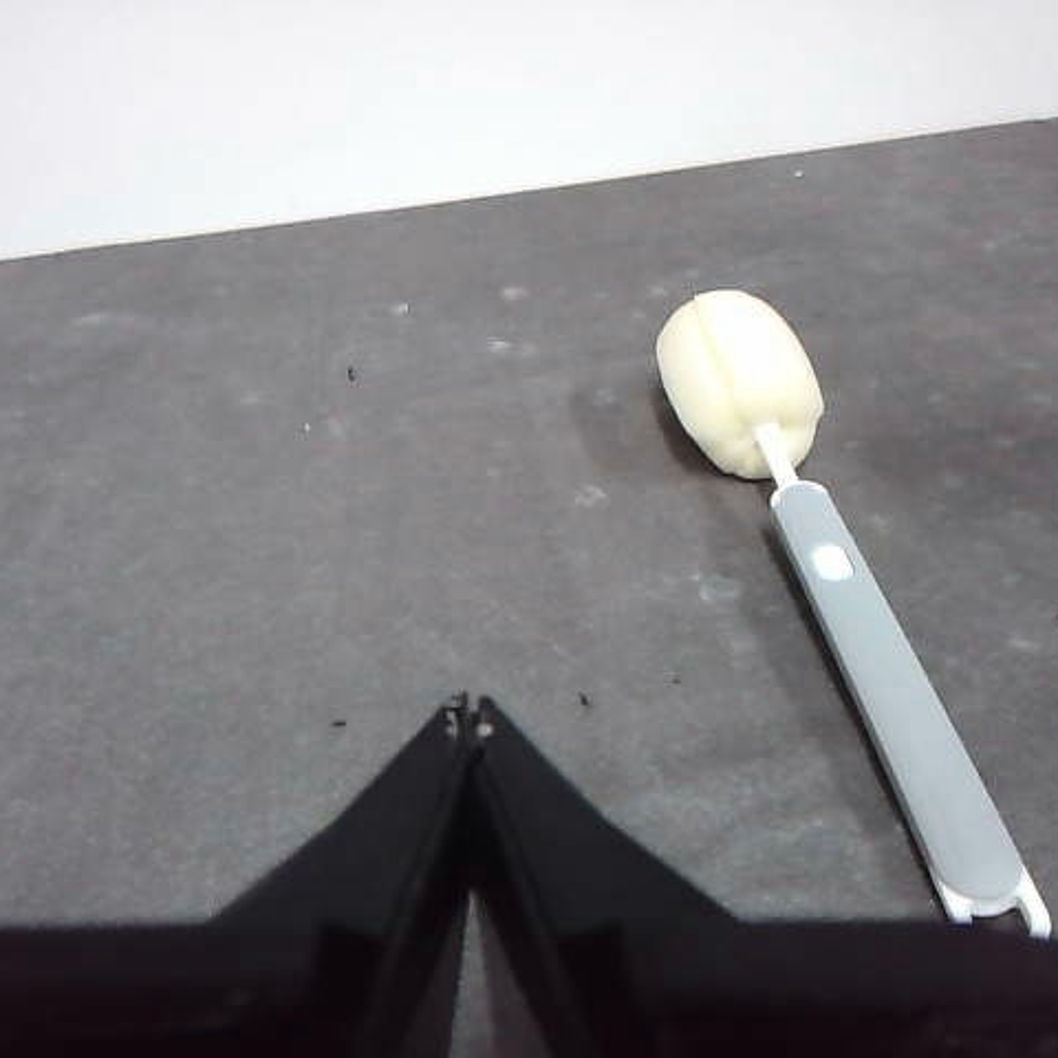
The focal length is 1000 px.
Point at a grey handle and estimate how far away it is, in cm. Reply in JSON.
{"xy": [973, 860], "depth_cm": 22.3}
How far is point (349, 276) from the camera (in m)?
0.62
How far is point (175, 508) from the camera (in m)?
0.41
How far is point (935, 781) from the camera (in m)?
0.24
